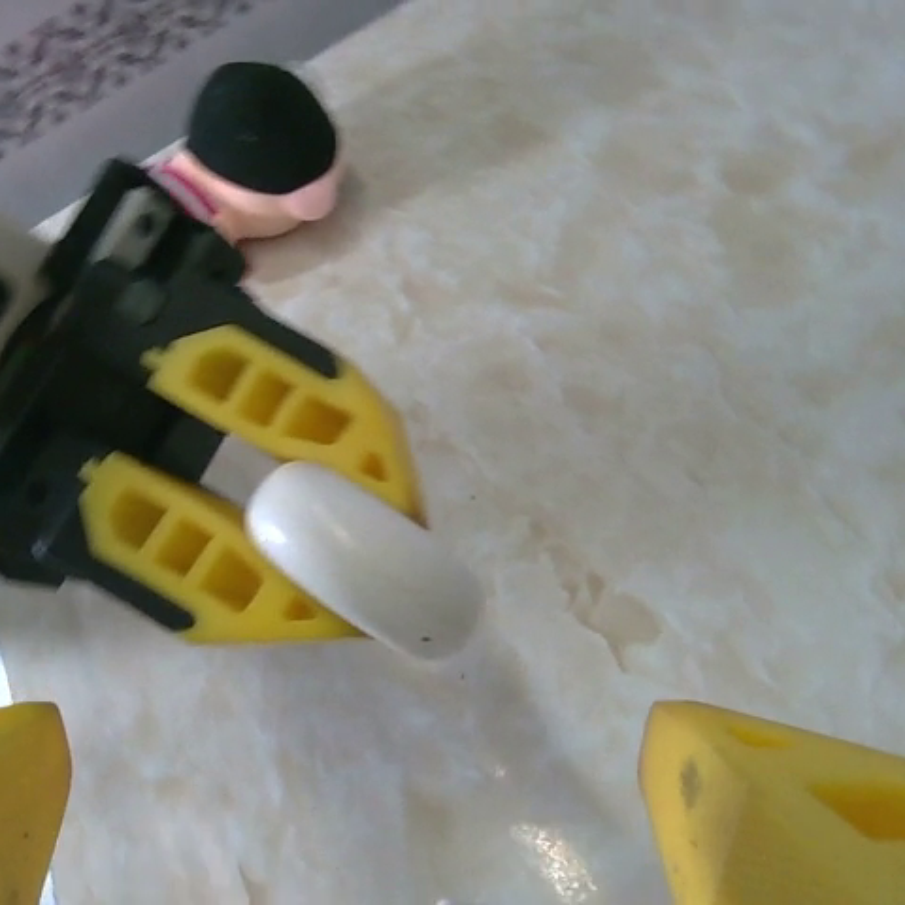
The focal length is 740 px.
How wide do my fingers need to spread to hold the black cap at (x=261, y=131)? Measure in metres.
0.094 m.

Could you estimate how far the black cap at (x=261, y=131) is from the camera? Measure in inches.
17.4 in.

